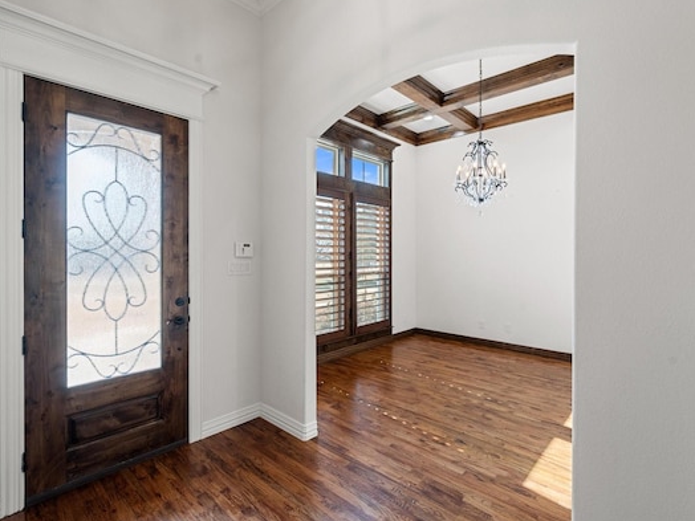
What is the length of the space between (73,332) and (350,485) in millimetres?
1902

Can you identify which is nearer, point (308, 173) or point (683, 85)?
point (683, 85)

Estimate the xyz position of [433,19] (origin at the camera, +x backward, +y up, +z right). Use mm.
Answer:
(-1979, 1323, 472)

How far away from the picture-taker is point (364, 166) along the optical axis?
5398 millimetres

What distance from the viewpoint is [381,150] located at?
5519 millimetres

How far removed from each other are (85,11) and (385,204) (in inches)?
161

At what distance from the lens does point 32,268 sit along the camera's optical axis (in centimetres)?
210

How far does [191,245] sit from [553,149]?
4.66 m

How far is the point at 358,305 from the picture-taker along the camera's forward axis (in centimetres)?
529

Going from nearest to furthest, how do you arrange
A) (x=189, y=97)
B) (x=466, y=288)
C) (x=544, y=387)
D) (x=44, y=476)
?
1. (x=44, y=476)
2. (x=189, y=97)
3. (x=544, y=387)
4. (x=466, y=288)

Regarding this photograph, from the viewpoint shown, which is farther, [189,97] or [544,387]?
[544,387]

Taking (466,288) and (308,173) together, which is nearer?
(308,173)

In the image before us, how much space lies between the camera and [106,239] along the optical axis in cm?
235

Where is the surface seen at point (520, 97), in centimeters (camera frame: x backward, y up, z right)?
(-459, 209, 222)

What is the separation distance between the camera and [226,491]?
2187 millimetres

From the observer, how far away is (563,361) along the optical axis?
4694 mm

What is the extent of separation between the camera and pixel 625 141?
1.41m

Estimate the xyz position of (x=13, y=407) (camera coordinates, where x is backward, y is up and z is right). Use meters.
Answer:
(-2.05, -0.80, -1.81)

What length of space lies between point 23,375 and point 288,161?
211 cm

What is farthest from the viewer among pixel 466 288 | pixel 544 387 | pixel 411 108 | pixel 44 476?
pixel 466 288

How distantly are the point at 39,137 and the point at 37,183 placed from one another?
262 mm

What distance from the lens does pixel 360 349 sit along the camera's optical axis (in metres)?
5.26

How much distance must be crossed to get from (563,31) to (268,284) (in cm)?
253
